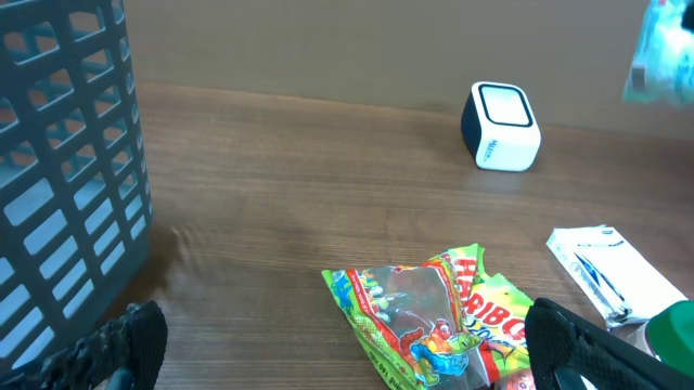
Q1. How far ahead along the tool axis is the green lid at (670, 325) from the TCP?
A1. Roughly 4.4 inches.

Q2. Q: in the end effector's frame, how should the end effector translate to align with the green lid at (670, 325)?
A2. Correction is 9.0 inches right and 4.7 inches down.

